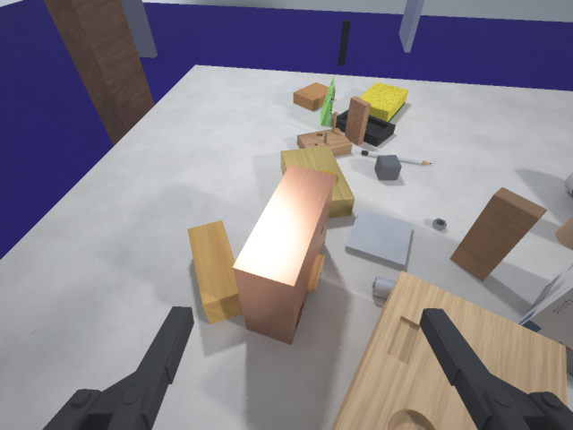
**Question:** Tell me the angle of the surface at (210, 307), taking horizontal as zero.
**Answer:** 89 deg

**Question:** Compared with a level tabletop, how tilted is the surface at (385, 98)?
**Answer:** 0 deg

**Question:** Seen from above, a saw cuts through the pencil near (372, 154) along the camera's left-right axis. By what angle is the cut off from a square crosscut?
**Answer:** 74 deg

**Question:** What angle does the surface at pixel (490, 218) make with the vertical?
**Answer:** 0 deg

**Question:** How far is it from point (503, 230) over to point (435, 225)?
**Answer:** 3 inches

